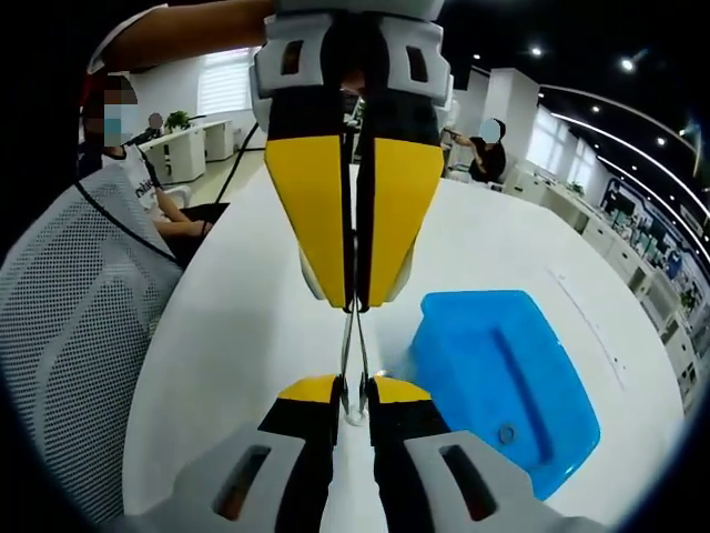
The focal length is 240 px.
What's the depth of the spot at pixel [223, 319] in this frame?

around 18.1 centimetres

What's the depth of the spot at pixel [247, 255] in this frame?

around 25.3 centimetres

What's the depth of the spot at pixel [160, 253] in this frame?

around 18.6 centimetres

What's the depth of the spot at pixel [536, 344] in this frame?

around 15.9 centimetres

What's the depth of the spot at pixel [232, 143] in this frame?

around 333.3 centimetres

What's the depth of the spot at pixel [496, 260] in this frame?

around 32.5 centimetres

